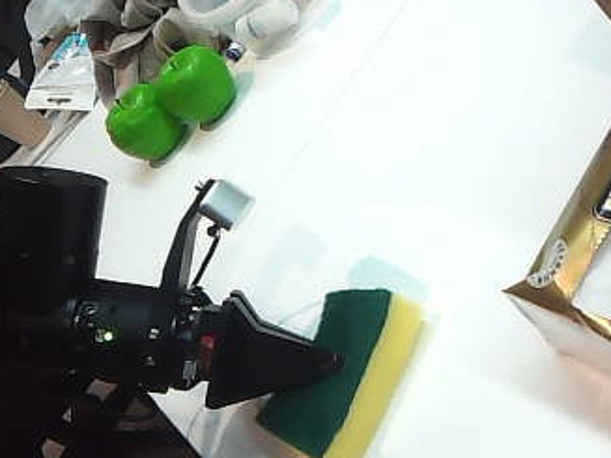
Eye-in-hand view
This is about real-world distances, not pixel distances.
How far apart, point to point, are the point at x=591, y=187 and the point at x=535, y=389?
approx 10.7 cm

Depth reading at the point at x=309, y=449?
Close to 49.3 cm.

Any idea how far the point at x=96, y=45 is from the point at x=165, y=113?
They're about 19.7 cm apart.

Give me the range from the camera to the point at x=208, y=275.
The camera is 72.2 cm from the point at x=208, y=275.

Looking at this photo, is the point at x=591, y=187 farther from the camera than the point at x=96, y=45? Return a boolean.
False

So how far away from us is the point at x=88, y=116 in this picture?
It's 126.3 cm away.

